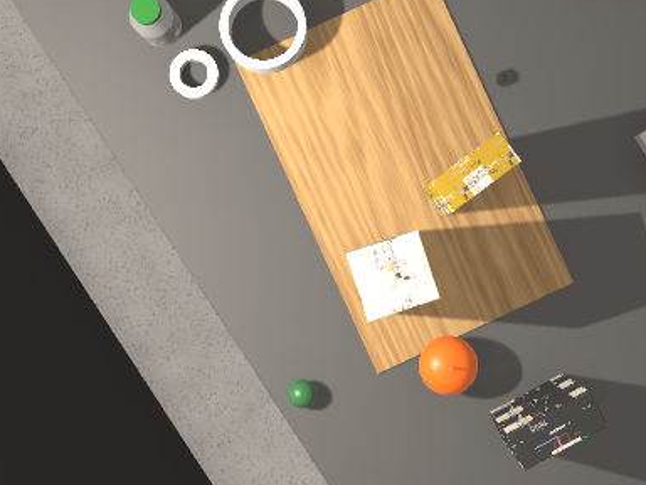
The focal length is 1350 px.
Q: The box seen at (547, 420) — depth? Answer in meters. Digits only.
A: 1.32
Q: the spot at pixel (303, 245) further from lens than the spot at pixel (275, 415)
Return a boolean.
A: False
Q: Quick sanity check: the spot at pixel (458, 421) more than 0.7 meters out from the camera? Return a boolean.
A: True
Q: the depth at the spot at pixel (589, 398)? Answer in meters. Digits only.
A: 1.32
Q: Straight-line distance, the box seen at (547, 420) to the spot at pixel (303, 245)? Answer in meters. Digits only.
A: 0.35
Q: Between the spot at pixel (581, 130) and the spot at pixel (438, 344), what's the distance? Answer in meters. Digits only.
A: 0.29
Q: How far from the camera would you say the spot at pixel (480, 184) is? Answer in meters. Digits only.
A: 1.33
Q: Can you tell how far the spot at pixel (438, 344) is from the camera? Answer in meters. Digits only.
A: 1.46
